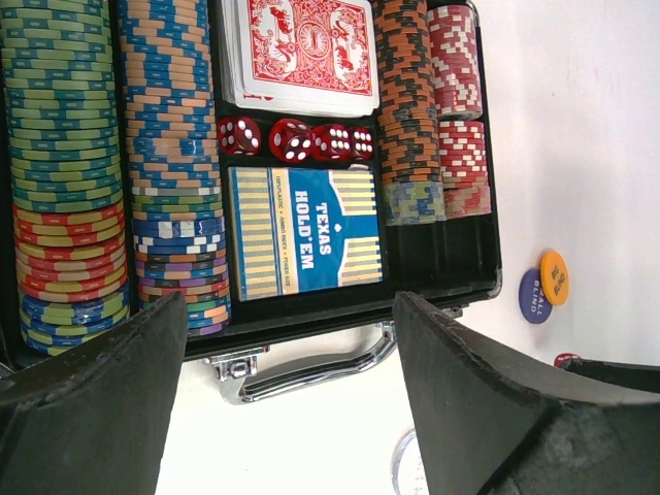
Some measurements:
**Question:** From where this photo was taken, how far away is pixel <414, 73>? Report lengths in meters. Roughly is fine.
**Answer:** 0.26 m

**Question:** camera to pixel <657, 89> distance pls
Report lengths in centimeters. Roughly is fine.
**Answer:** 58 cm

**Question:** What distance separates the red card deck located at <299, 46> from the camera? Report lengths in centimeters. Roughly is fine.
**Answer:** 23 cm

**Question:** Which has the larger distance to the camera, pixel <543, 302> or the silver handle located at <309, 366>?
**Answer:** pixel <543, 302>

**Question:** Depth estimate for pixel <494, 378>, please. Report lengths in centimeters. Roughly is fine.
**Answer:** 8 cm

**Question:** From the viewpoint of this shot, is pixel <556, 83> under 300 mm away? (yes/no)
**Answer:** no

